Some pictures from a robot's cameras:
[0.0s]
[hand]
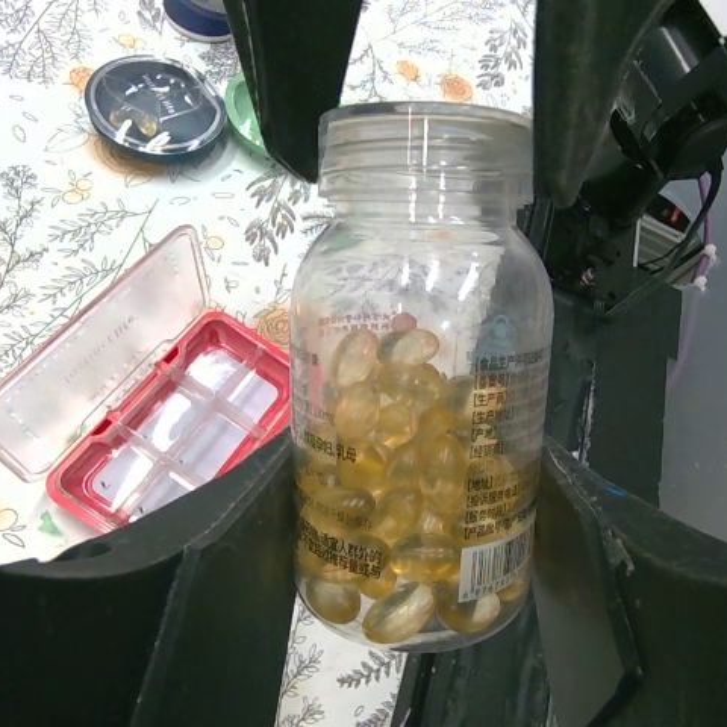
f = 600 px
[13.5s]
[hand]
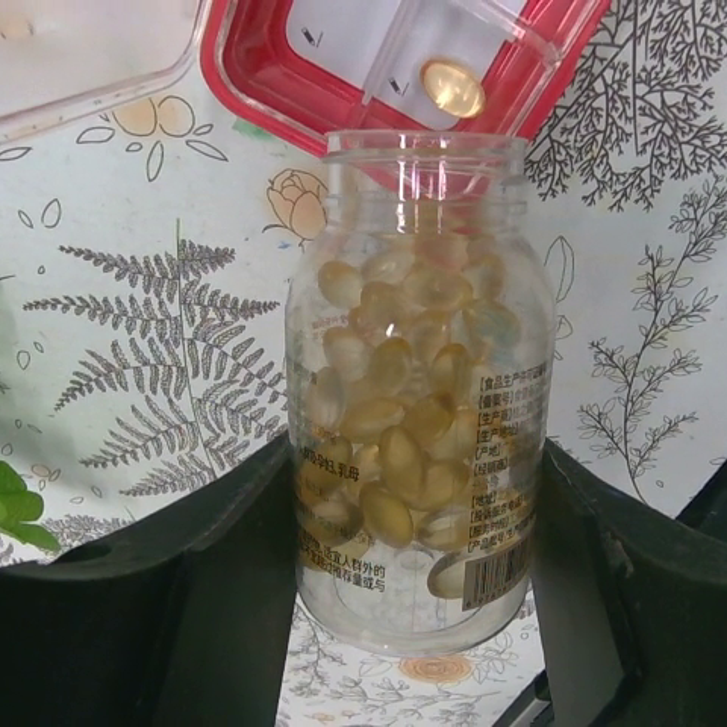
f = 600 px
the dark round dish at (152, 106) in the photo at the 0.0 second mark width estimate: 7.5 cm.
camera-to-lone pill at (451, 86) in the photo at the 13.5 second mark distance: 12.7 cm.
